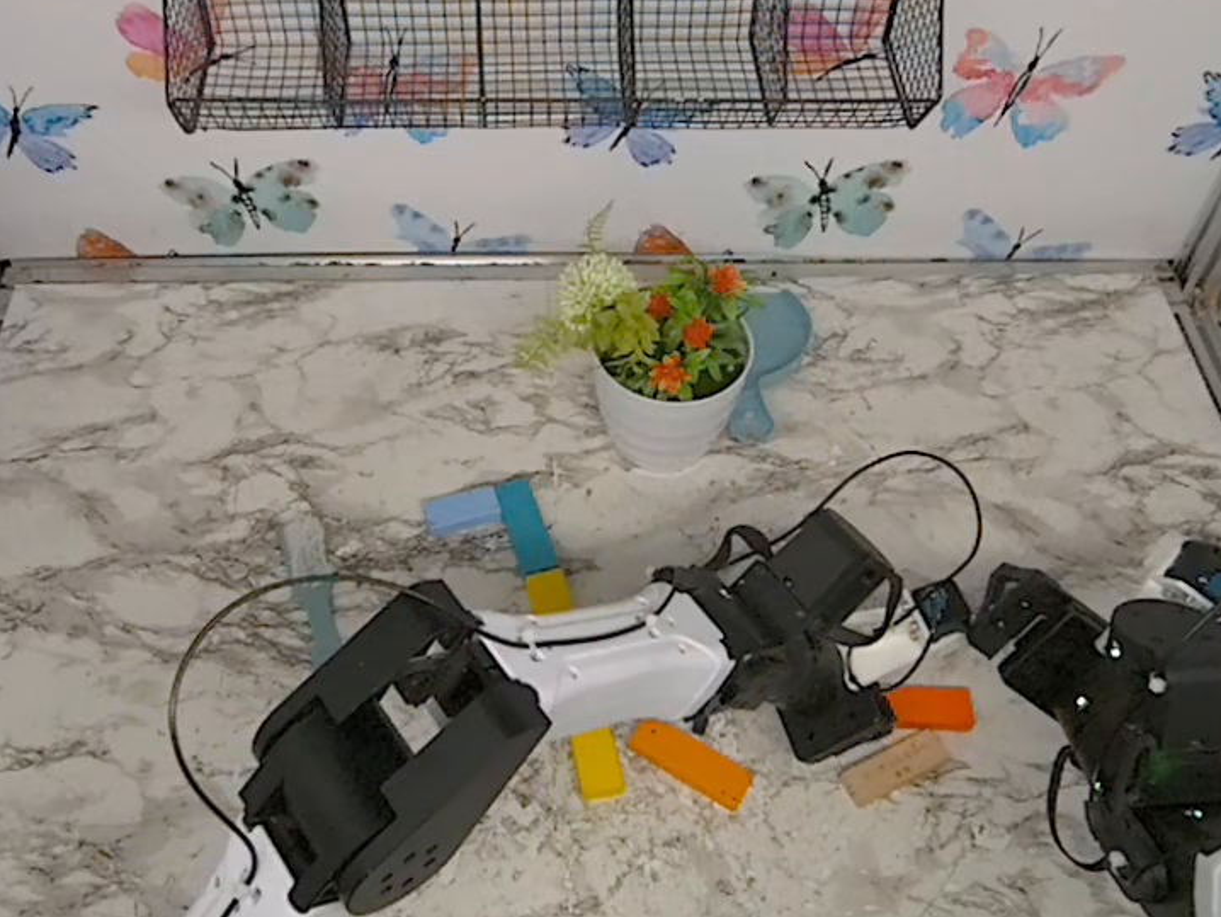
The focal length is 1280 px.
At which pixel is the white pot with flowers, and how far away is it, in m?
(667, 349), 0.989 m
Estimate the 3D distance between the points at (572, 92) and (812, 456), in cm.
37.9
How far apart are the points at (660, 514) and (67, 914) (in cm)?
52.7
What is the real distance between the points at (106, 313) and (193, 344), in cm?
9.8
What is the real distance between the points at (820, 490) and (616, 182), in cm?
34.6
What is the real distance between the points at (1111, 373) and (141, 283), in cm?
91.5
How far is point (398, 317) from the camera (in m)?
1.206
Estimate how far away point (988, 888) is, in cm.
86.9
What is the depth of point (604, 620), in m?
0.664
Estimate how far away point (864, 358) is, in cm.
117.2
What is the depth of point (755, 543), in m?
0.802
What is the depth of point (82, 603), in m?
1.007
